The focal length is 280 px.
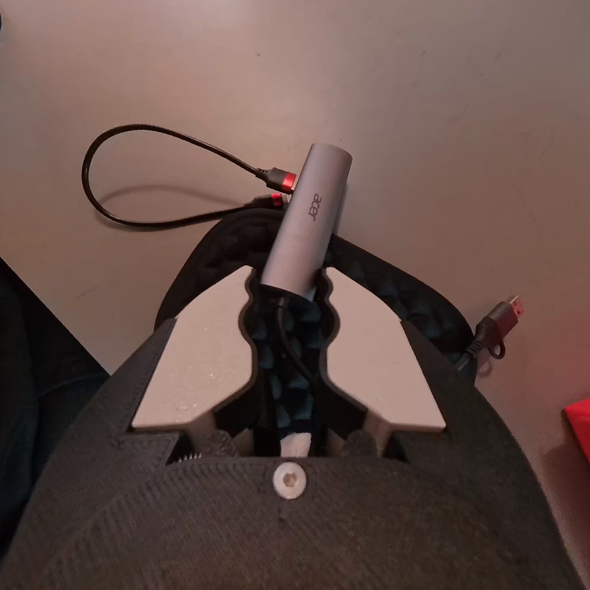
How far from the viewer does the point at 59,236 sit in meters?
0.174

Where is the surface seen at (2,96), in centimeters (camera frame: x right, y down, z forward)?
(-20.3, -13.8, 18.6)

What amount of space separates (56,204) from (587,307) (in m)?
0.361

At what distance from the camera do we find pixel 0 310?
196 mm

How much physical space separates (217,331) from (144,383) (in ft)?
0.081

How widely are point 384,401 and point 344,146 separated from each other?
0.188m

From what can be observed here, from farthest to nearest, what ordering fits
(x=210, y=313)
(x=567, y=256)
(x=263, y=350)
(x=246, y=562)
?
(x=567, y=256) > (x=263, y=350) > (x=210, y=313) > (x=246, y=562)

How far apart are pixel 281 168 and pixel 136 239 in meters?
0.109

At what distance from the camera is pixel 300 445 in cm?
14.6

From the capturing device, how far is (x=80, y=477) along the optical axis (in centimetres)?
5.3

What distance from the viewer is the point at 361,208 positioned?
193 mm

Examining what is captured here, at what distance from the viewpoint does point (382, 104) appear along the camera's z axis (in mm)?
208

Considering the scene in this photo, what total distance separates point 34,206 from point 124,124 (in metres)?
0.081

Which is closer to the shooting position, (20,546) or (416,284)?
(20,546)

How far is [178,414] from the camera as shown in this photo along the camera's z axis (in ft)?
0.212

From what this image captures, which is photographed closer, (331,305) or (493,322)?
(331,305)

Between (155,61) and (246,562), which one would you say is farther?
(155,61)

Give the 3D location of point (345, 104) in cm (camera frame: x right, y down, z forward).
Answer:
(3.8, -14.3, 20.6)

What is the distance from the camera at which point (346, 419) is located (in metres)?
0.071

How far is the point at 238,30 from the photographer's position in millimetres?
209

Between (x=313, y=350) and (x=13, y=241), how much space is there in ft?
0.655

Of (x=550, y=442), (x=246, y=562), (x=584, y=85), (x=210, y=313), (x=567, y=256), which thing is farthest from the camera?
(x=584, y=85)

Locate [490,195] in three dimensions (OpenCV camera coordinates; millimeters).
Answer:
(141, -72, 202)
